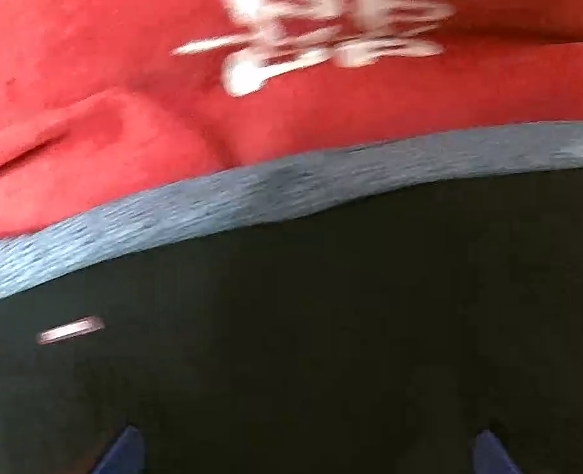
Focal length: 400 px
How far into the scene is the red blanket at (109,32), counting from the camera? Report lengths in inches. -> 7.6 in
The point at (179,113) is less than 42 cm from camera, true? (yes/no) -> yes
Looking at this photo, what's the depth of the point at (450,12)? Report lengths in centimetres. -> 22.3 cm
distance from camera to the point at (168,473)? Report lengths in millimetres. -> 111 mm
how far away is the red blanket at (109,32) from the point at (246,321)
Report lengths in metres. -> 0.187 m
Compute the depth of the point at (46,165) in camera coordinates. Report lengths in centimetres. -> 18.6 cm
